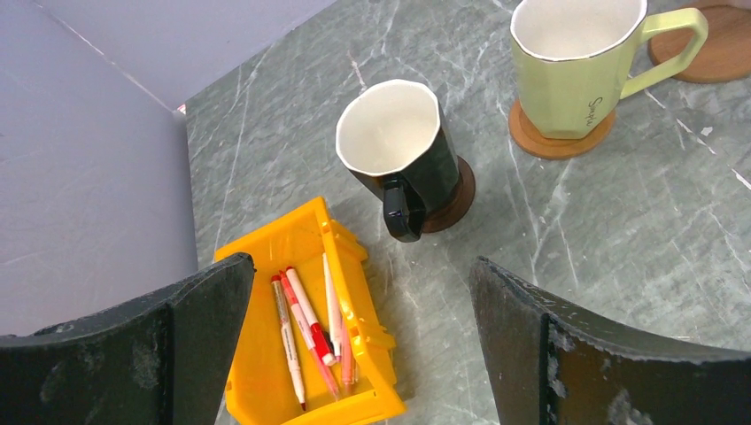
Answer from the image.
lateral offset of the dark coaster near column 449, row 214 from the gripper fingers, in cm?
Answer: Right by 7.3 centimeters.
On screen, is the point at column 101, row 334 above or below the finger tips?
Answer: Below.
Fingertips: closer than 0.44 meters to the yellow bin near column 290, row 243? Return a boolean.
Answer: True
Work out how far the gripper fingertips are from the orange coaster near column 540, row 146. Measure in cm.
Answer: Around 26.6 centimeters.
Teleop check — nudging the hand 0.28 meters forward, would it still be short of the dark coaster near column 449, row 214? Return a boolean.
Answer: False
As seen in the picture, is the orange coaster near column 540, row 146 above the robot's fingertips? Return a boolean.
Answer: True.
